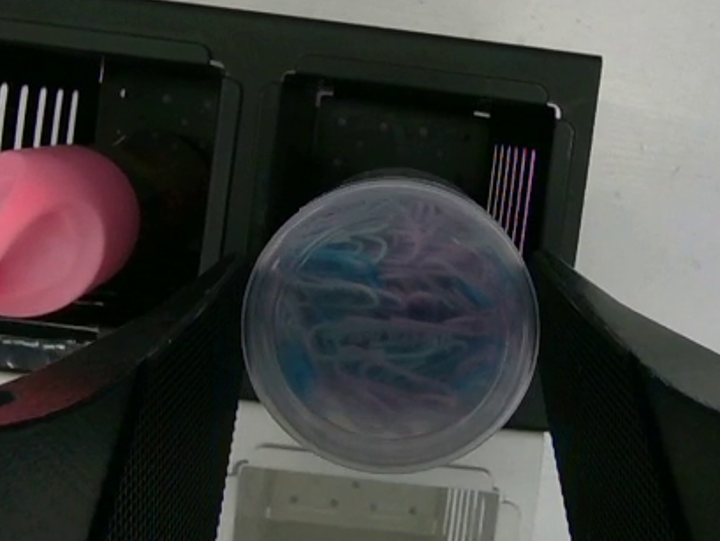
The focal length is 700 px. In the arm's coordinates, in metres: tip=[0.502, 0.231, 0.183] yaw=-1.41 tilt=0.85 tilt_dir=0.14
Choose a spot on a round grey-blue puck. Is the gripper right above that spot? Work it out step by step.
Round grey-blue puck: at (393, 342)
Going straight down, the gripper lands at: (391, 250)
Offset right in the image ≈ 0.000 m
Offset up in the image ≈ -0.018 m
Image right, in the arm's axes = (cos(yaw), sin(yaw)) = (cos(-1.41), sin(-1.41)) = (0.160, -0.987)
Image up, in the arm's axes = (-sin(yaw), cos(yaw)) = (0.987, 0.160)
Move = offset right × image right + offset up × image up = 0.000 × (0.160, -0.987) + (-0.018) × (0.987, 0.160) = (-0.018, -0.003) m
New position = tip + move = (0.502, 0.231) + (-0.018, -0.003) = (0.484, 0.228) m
Distance to move = √((-0.018)² + (-0.003)²) = 0.018 m
Lined up (within 0.02 m)? 0.018 < 0.02, so yes
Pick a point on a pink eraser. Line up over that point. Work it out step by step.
Pink eraser: at (37, 233)
Going straight down, the gripper lands at: (391, 250)
Offset right in the image ≈ -0.084 m
Offset up in the image ≈ 0.002 m
Image right, in the arm's axes = (cos(yaw), sin(yaw)) = (cos(-1.41), sin(-1.41)) = (0.160, -0.987)
Image up, in the arm's axes = (-sin(yaw), cos(yaw)) = (0.987, 0.160)
Move = offset right × image right + offset up × image up = -0.084 × (0.160, -0.987) + 0.002 × (0.987, 0.160) = (-0.011, 0.083) m
New position = tip + move = (0.502, 0.231) + (-0.011, 0.083) = (0.491, 0.314) m
Distance to move = √((-0.011)² + 0.083²) = 0.084 m
Lined up before the move (within 0.02 m)? 0.084 ≥ 0.02, so no
